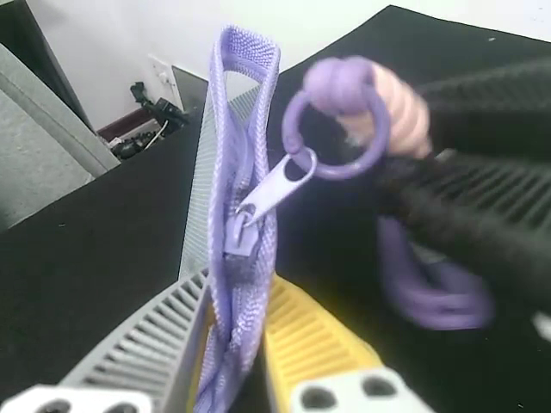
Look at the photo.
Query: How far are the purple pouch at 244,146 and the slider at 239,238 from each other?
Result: ~3.2cm
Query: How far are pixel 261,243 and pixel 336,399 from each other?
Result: ~4.5cm
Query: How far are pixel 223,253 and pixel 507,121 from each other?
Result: ~9.5cm
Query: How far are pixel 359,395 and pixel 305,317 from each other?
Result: ~3.0cm
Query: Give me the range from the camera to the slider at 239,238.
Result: ~10.7cm
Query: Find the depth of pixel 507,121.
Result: ~12.0cm
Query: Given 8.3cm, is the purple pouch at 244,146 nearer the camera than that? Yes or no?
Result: no
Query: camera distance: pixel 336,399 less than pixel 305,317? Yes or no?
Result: yes
